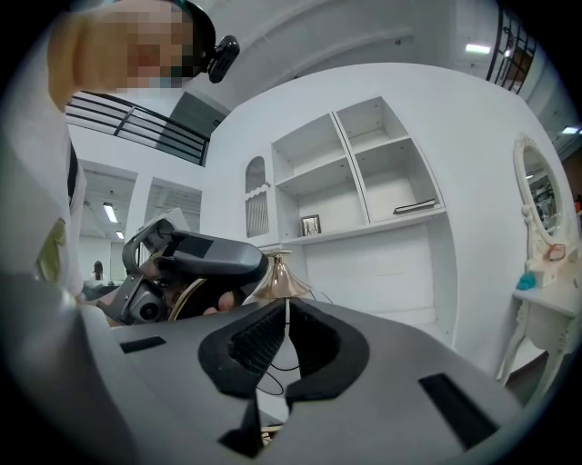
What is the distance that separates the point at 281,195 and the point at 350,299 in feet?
2.277

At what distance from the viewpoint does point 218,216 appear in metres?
1.522

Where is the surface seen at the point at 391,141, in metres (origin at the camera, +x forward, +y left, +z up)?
(0.427, -0.408, 0.364)

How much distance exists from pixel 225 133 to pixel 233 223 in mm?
1679

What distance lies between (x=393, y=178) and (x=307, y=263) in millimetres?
697

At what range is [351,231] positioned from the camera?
505 millimetres

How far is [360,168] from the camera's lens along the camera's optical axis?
24.14 inches

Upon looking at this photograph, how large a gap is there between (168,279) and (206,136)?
3.323 metres

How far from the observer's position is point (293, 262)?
0.723 meters

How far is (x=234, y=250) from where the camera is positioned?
10.3cm

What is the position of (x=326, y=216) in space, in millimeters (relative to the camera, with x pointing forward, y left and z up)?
(808, -209, 83)

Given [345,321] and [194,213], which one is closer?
[345,321]

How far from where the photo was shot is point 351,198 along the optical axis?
73.5 cm

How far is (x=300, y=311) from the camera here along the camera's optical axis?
0.087 m

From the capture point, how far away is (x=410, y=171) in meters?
0.496

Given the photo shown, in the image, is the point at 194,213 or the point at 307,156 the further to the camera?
the point at 194,213

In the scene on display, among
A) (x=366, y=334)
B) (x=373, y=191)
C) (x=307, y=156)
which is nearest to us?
(x=366, y=334)

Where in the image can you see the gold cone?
(280, 281)

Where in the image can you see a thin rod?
(285, 321)
